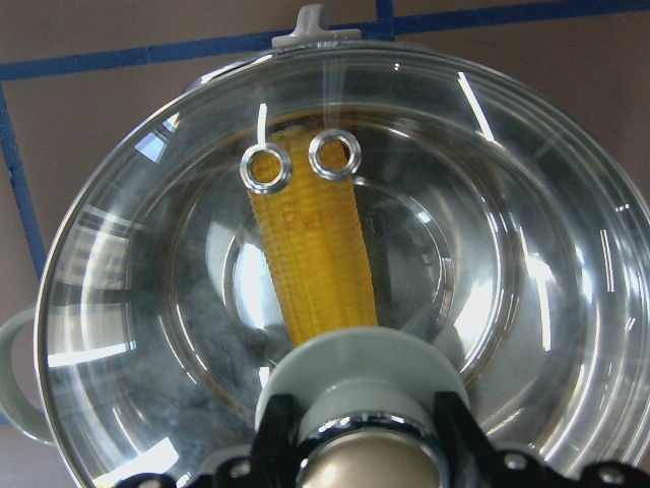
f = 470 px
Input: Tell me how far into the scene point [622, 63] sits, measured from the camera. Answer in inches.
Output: It's roughly 11.1 in from the lens.
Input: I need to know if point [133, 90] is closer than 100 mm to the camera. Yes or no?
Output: No
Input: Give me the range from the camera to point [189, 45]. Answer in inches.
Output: Maybe 10.9 in.
